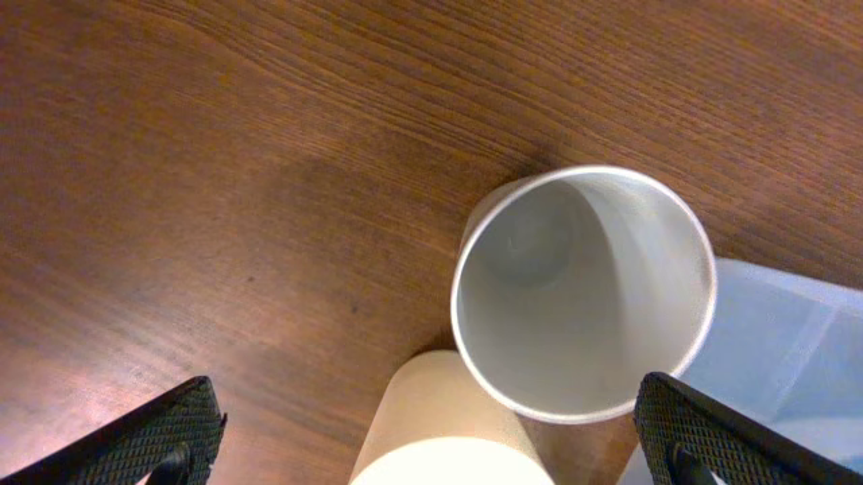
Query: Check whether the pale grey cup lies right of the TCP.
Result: yes
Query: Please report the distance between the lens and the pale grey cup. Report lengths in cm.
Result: About 18.5 cm.
